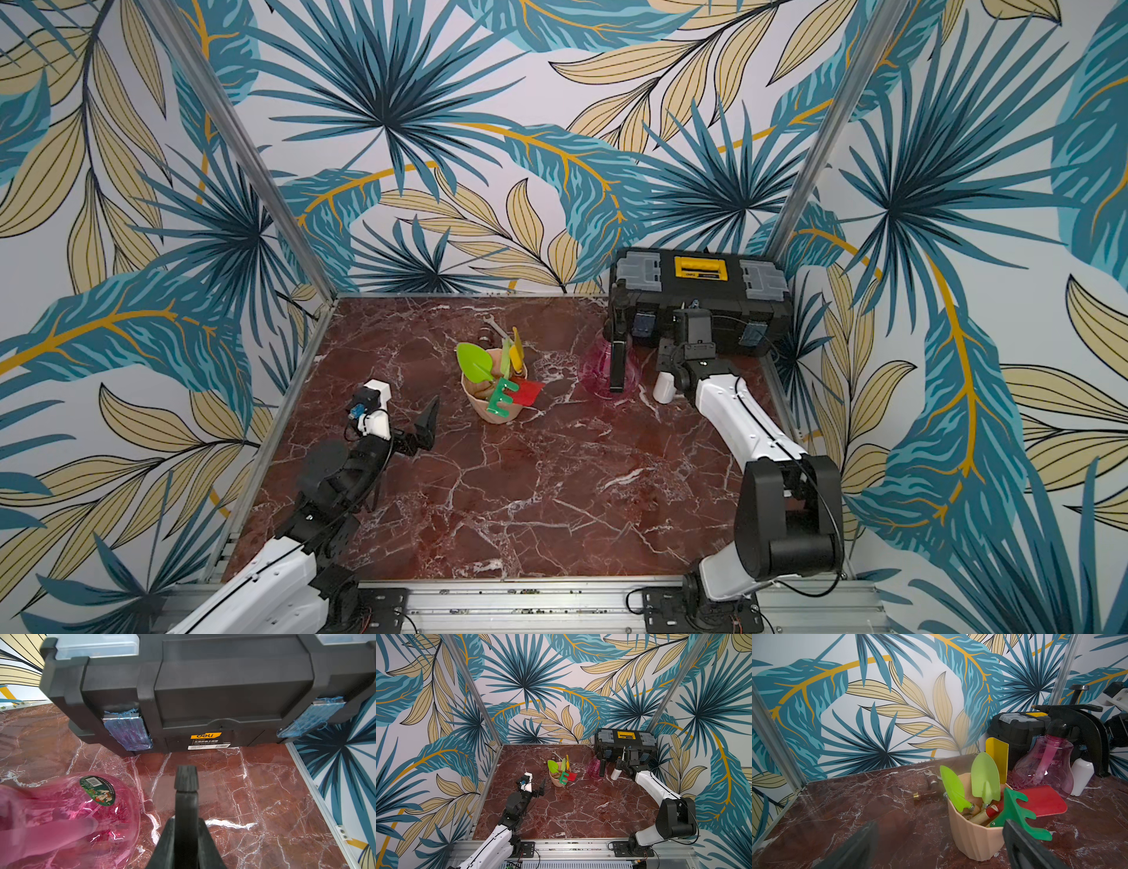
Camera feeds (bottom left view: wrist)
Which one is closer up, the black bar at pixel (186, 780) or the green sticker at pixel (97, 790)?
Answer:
The black bar.
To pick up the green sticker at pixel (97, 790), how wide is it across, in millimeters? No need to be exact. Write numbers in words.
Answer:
Twenty-eight millimetres.
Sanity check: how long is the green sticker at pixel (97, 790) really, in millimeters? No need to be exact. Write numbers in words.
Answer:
Forty-seven millimetres.
